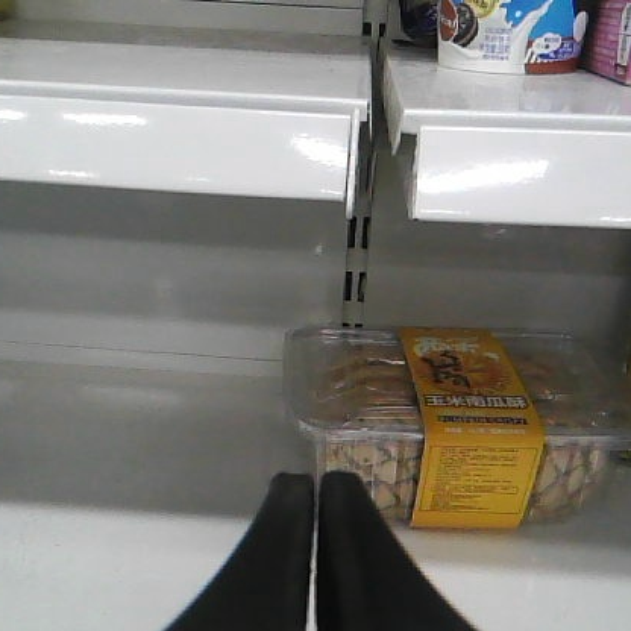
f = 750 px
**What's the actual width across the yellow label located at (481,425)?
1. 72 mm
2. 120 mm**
1. 72 mm

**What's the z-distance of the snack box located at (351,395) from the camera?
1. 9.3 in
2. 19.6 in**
2. 19.6 in

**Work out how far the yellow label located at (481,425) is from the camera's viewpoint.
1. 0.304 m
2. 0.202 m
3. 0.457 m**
3. 0.457 m

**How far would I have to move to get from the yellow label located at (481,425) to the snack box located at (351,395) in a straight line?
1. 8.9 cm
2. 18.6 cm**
1. 8.9 cm

